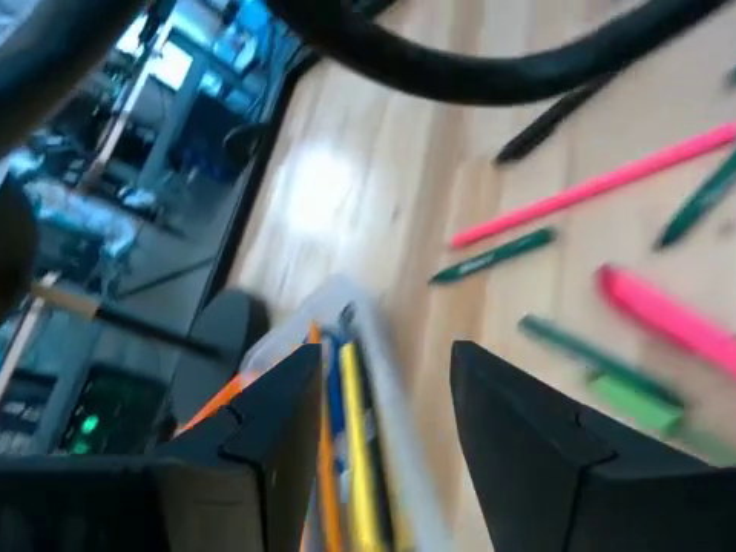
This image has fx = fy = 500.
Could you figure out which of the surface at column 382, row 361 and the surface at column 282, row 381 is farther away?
surface at column 382, row 361
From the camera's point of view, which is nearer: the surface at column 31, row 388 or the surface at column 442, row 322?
surface at column 442, row 322
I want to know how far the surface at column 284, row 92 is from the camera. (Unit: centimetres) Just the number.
73.5
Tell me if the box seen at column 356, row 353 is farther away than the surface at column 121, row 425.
No
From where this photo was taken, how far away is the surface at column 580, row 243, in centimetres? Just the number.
27.1
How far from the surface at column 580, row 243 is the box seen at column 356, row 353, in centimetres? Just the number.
15.5
